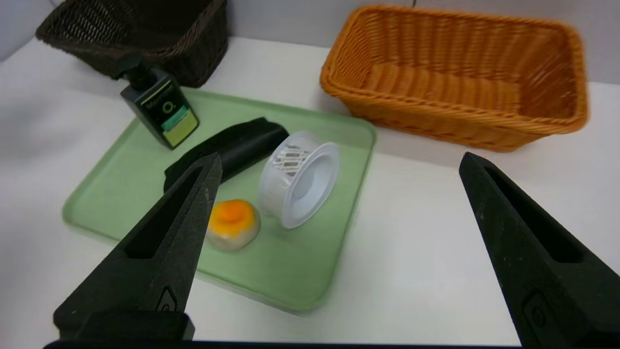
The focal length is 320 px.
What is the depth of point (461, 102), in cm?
44.5
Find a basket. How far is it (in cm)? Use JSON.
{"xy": [468, 79], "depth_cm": 46.9}
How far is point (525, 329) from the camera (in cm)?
7.9
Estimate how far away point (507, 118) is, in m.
0.32
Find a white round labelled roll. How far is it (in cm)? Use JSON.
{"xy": [300, 171], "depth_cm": 30.5}
